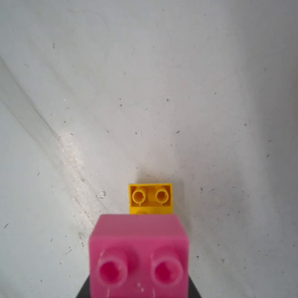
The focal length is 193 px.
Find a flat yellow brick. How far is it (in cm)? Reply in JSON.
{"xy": [150, 197], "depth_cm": 13.8}
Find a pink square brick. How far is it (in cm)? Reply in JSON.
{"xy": [139, 274], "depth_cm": 6.3}
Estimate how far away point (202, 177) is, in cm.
15.2
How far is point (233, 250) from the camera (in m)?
0.155
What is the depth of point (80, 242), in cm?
16.8
